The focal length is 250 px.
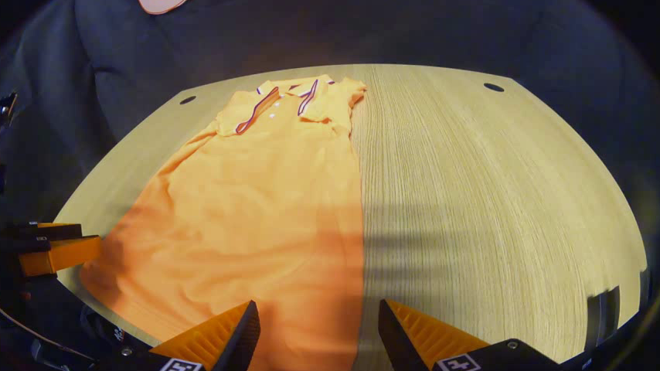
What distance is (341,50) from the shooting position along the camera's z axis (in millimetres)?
600

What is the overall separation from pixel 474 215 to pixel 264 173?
0.788 ft

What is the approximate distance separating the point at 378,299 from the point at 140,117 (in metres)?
0.958

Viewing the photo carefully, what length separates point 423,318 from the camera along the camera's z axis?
4.26 inches

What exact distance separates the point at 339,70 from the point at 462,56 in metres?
0.356

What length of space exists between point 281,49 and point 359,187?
597mm

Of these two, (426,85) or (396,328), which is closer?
(396,328)

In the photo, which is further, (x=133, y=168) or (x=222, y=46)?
(x=222, y=46)

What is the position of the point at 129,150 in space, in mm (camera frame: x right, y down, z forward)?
(-469, -107, 441)

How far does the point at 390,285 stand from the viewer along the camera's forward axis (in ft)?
0.573

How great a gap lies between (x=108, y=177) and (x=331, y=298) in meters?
0.517

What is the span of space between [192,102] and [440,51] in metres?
0.707

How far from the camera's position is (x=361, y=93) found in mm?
424

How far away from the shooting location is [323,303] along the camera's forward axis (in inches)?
6.56

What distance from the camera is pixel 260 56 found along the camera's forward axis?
2.087 ft

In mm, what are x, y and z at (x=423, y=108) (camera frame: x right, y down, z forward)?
(160, -150, 385)

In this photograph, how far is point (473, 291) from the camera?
15.8 centimetres

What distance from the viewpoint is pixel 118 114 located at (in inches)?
24.32

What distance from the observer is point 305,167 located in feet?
0.954

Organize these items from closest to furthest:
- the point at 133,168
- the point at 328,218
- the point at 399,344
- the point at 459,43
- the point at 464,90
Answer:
the point at 399,344 → the point at 328,218 → the point at 133,168 → the point at 464,90 → the point at 459,43

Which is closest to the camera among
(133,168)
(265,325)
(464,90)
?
(265,325)

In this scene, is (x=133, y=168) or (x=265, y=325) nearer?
(x=265, y=325)

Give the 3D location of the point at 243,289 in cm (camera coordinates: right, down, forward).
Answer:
(-7.1, 9.6, 17.8)
